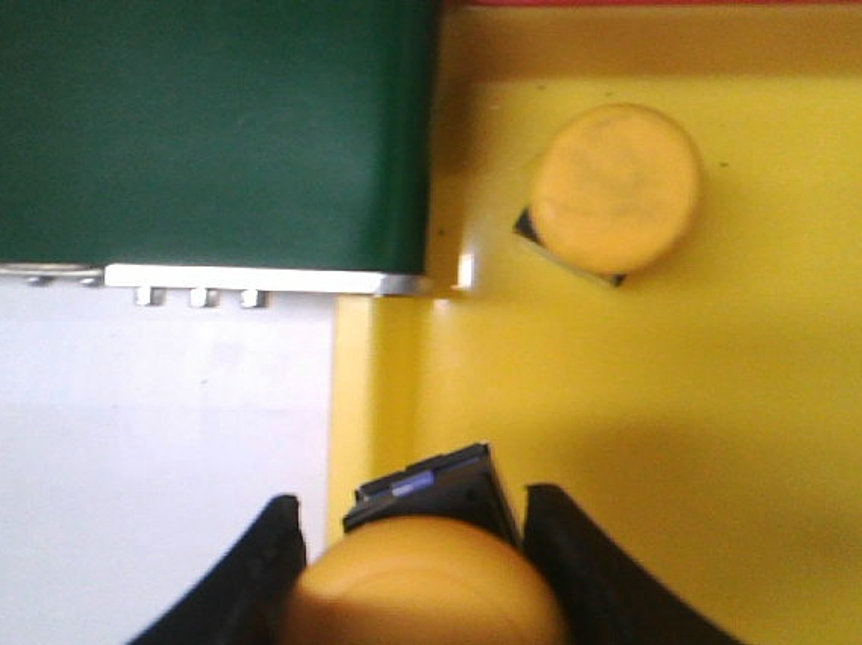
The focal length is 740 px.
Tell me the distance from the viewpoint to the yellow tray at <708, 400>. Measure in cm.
It's roughly 24.0 centimetres from the lens.

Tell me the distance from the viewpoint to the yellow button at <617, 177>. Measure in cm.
It's roughly 17.1 centimetres from the lens.

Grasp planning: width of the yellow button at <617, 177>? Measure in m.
Just about 0.036 metres.

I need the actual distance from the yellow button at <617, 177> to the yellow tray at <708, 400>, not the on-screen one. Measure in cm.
That's roughly 10.1 centimetres.

